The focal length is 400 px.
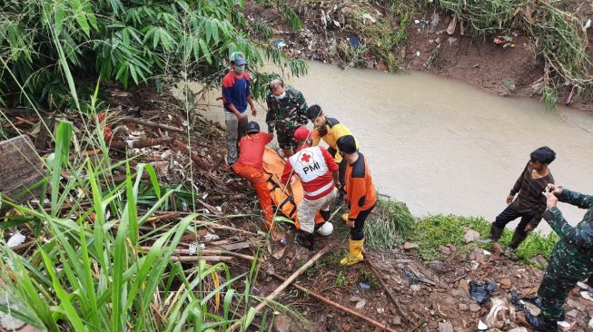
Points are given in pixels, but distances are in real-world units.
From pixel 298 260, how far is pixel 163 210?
124 cm

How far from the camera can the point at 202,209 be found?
3488mm

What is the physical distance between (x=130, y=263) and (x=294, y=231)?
2.42 m

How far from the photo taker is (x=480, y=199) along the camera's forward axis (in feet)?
16.8

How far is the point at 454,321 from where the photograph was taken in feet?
10.4

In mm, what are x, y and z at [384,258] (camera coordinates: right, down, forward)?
(823, 870, 3760)

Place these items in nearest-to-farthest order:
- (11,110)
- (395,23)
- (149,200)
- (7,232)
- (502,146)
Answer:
(7,232)
(149,200)
(11,110)
(502,146)
(395,23)

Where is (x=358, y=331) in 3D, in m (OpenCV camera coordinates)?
(0.47, 1.27, 3.09)

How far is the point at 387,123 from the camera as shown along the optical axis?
6629 mm

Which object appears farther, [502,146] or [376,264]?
[502,146]

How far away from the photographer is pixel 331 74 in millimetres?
8125

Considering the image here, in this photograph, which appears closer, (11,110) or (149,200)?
(149,200)

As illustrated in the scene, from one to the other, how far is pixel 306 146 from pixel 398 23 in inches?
238

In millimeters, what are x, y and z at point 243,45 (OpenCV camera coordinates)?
(-547, -1250, 4180)

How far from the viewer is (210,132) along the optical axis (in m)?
5.19

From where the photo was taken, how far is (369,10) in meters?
8.98

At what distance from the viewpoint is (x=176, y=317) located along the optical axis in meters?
1.58

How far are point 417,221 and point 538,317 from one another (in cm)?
153

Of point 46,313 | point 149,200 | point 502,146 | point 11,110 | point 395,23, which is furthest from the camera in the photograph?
point 395,23

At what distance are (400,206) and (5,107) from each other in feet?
12.9

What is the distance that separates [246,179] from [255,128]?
0.52 meters

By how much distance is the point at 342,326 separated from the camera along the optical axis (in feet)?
10.2

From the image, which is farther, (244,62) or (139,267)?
(244,62)
